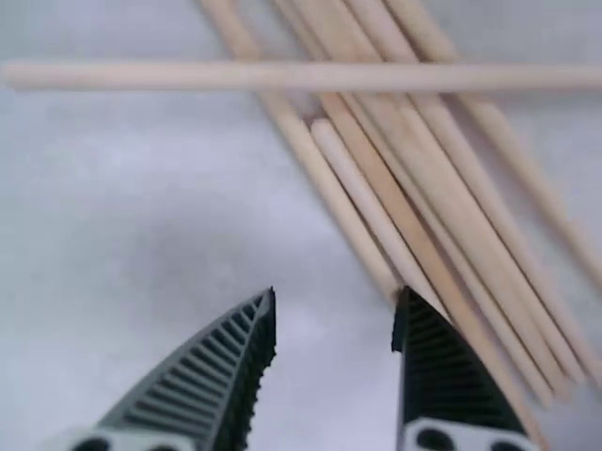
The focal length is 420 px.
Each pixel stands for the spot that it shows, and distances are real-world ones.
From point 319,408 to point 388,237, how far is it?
79mm

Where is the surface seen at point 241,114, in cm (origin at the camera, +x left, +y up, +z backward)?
(1.4, 2.6, -9.9)

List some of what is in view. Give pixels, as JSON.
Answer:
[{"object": "crossing chopstick", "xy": [283, 74]}]

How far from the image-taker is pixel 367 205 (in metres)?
0.111

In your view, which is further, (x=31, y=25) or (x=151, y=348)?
(x=151, y=348)

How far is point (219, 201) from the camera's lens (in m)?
0.111

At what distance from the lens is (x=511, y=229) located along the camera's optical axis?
0.383ft

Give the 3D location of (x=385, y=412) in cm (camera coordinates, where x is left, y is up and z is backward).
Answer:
(-3.1, -7.0, -16.0)

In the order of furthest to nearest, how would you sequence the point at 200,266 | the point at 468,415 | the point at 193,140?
the point at 200,266
the point at 193,140
the point at 468,415

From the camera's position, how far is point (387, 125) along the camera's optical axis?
0.099 metres

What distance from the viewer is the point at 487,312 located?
5.15 inches

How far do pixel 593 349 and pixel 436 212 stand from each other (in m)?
0.081

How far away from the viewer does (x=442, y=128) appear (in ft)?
0.331

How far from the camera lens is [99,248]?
12.0 centimetres

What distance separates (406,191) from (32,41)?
0.093 m

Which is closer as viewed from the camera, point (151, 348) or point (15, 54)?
point (15, 54)

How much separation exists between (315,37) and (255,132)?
2.5cm

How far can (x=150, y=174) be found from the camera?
0.352 ft
